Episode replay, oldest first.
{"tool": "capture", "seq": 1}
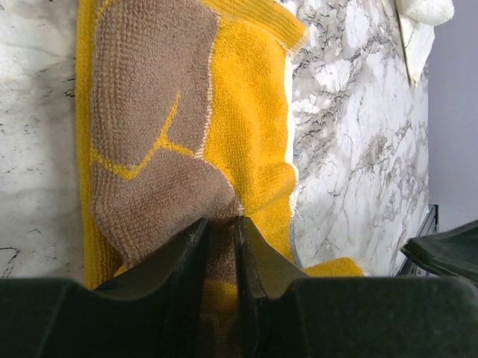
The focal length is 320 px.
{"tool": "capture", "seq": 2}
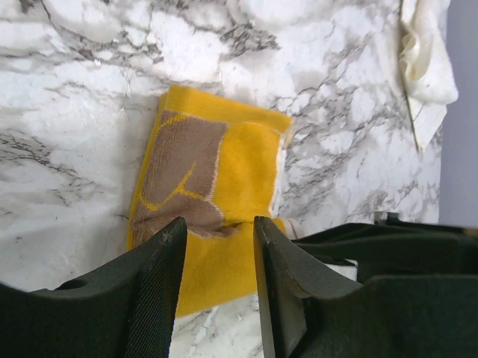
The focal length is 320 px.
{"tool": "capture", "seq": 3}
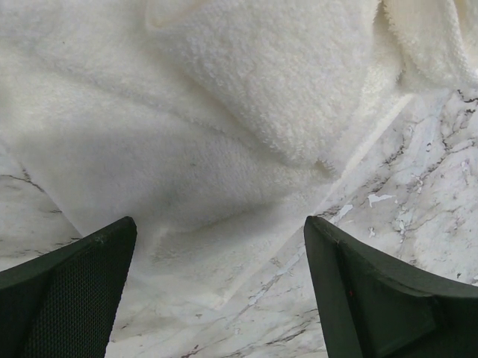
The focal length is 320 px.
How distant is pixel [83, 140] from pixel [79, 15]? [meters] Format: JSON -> {"result_m": 0.05}
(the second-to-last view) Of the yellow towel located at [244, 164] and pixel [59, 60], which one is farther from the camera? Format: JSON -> {"result": "yellow towel located at [244, 164]"}
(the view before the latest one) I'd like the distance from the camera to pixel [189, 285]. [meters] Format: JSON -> {"result_m": 0.18}
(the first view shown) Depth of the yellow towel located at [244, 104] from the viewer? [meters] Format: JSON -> {"result_m": 0.15}
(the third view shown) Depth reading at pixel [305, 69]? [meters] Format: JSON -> {"result_m": 0.11}
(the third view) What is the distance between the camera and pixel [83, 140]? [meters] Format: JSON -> {"result_m": 0.14}
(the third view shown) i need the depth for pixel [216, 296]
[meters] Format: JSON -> {"result_m": 0.20}
